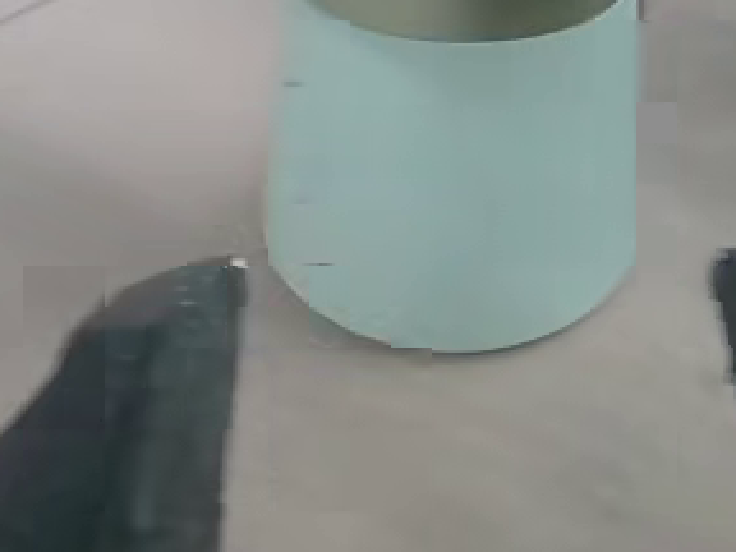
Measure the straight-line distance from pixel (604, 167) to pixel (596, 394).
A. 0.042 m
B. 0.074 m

A

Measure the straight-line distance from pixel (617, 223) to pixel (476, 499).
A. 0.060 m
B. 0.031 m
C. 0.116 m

A

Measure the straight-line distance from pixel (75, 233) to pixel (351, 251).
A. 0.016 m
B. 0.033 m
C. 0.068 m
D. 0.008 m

C

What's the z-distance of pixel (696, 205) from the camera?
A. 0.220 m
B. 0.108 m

A

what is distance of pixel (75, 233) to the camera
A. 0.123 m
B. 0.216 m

B

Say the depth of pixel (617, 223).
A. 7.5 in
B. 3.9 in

A

